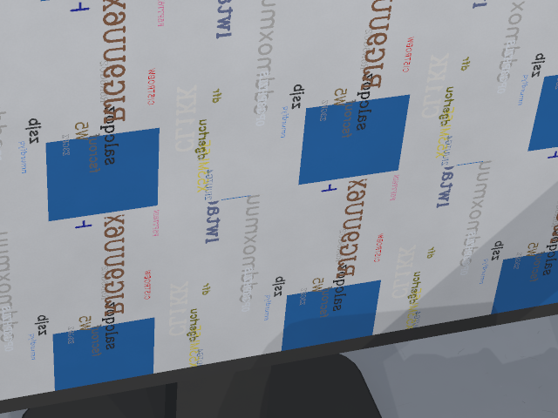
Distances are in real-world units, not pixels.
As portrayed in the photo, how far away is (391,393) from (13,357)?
0.289 meters

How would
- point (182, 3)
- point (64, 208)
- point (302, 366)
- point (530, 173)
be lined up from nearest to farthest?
point (182, 3) → point (64, 208) → point (530, 173) → point (302, 366)

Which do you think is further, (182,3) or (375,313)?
(375,313)

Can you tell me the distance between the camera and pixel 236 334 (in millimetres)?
844

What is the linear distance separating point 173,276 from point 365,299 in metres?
0.117

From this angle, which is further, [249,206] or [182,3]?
[249,206]

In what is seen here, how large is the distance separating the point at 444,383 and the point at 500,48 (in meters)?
0.310

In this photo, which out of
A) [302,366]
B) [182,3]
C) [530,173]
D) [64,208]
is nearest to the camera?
[182,3]

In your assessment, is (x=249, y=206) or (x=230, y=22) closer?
(x=230, y=22)

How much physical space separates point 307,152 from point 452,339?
0.308 meters

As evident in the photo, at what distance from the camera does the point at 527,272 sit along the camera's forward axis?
88.3cm

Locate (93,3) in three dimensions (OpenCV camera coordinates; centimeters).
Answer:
(-8.1, -9.0, 67.6)

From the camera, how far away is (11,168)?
72.3cm

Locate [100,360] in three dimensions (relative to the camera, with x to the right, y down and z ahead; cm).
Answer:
(-9.5, 8.0, 82.5)

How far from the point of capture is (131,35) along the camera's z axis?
0.693 metres

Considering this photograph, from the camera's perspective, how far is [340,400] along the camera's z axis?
3.207ft

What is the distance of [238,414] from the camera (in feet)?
2.969

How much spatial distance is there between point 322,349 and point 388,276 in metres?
0.060

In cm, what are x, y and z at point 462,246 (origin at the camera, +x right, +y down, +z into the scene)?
(10.0, 2.0, 85.2)

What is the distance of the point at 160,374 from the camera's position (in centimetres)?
84.8

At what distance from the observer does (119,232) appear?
0.769 metres

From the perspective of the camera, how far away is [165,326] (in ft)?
2.702

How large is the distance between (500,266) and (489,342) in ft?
0.581
